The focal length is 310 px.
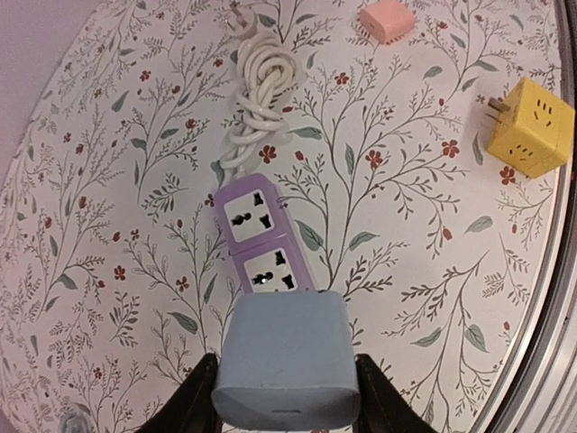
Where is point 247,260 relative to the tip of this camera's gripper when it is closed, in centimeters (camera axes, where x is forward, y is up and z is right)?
(14.2, 1.5, -3.0)

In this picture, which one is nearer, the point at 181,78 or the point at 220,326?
the point at 220,326

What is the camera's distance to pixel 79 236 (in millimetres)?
308

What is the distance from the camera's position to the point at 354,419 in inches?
2.88

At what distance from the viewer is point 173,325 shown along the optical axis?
0.881ft

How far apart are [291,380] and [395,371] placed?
20.2cm

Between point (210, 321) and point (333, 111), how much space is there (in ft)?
0.736

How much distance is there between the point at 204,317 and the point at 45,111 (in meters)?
0.409

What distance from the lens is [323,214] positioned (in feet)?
0.856

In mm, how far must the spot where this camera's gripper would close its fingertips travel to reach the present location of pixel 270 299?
26

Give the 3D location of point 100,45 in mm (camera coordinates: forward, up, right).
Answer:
(364, 253, -282)

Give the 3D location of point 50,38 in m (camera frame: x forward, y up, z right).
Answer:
(0.343, 0.282, -0.384)

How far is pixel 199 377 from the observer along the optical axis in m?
0.076

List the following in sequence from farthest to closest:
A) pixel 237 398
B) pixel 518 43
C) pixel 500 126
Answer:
pixel 518 43 → pixel 500 126 → pixel 237 398

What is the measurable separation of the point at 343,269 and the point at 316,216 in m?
0.050

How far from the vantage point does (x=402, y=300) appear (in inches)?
9.31

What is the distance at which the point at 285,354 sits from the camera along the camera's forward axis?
0.081 meters

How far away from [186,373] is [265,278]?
0.135 metres

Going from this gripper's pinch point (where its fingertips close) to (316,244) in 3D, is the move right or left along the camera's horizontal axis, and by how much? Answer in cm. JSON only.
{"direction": "right", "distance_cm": 2.6}

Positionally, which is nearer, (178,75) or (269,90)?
(269,90)

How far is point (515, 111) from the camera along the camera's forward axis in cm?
19.2

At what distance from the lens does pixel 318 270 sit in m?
0.254

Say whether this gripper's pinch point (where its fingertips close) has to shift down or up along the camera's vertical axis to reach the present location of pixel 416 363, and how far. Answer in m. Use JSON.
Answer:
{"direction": "down", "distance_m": 0.077}

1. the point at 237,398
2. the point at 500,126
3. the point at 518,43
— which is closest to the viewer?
the point at 237,398

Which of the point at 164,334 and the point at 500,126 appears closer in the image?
the point at 500,126

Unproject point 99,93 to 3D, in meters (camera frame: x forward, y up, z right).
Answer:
(0.341, 0.159, -0.250)

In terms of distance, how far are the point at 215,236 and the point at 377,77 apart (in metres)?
0.218
